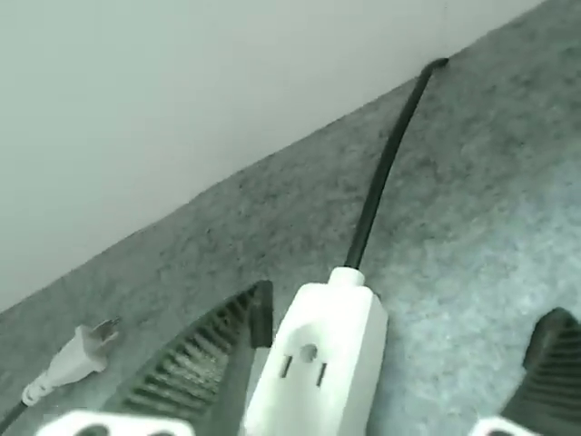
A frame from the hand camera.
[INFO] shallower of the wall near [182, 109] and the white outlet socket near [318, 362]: white outlet socket
